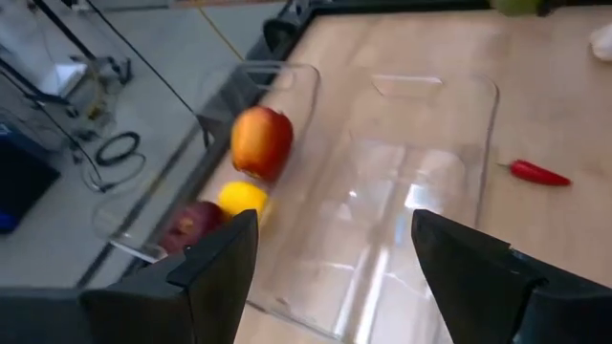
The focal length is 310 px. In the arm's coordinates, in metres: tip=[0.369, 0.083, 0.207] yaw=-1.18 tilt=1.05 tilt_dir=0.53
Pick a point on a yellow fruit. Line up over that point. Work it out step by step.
Yellow fruit: pixel (243, 196)
Going straight down, the gripper lands: below the image
Error right in the image ≈ -0.125 m
Error up in the image ≈ 0.146 m
Image right, in the arm's axes = (cos(yaw), sin(yaw)) = (cos(-1.18), sin(-1.18)) = (0.381, -0.925)
Image up, in the arm's axes = (-sin(yaw), cos(yaw)) = (0.925, 0.381)
Move = error right × image right + error up × image up = -0.125 × (0.381, -0.925) + 0.146 × (0.925, 0.381) = (0.087, 0.171) m
New position = tip + move = (0.369, 0.083) + (0.087, 0.171) = (0.456, 0.254) m
Length of the move = √(0.087² + 0.171²) = 0.192 m
Already lined up (within 0.02 m)? 0.192 ≥ 0.02, so no
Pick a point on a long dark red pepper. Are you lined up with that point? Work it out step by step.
Long dark red pepper: pixel (526, 171)
Going straight down, the gripper lands: below the image
Error right in the image ≈ 0.171 m
Error up in the image ≈ 0.148 m
Image right, in the arm's axes = (cos(yaw), sin(yaw)) = (cos(-1.18), sin(-1.18)) = (0.381, -0.925)
Image up, in the arm's axes = (-sin(yaw), cos(yaw)) = (0.925, 0.381)
Move = error right × image right + error up × image up = 0.171 × (0.381, -0.925) + 0.148 × (0.925, 0.381) = (0.202, -0.102) m
New position = tip + move = (0.369, 0.083) + (0.202, -0.102) = (0.571, -0.019) m
Length of the move = √(0.202² + (-0.102)²) = 0.226 m
Lined up (within 0.02 m)? 0.226 ≥ 0.02, so no
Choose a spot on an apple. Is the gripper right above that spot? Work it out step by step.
Apple: pixel (262, 130)
Going straight down, the gripper lands: below the image
Error right in the image ≈ -0.099 m
Error up in the image ≈ 0.217 m
Image right, in the arm's axes = (cos(yaw), sin(yaw)) = (cos(-1.18), sin(-1.18)) = (0.381, -0.925)
Image up, in the arm's axes = (-sin(yaw), cos(yaw)) = (0.925, 0.381)
Move = error right × image right + error up × image up = -0.099 × (0.381, -0.925) + 0.217 × (0.925, 0.381) = (0.163, 0.174) m
New position = tip + move = (0.369, 0.083) + (0.163, 0.174) = (0.532, 0.257) m
Length of the move = √(0.163² + 0.174²) = 0.238 m
Lined up (within 0.02 m)? 0.238 ≥ 0.02, so no
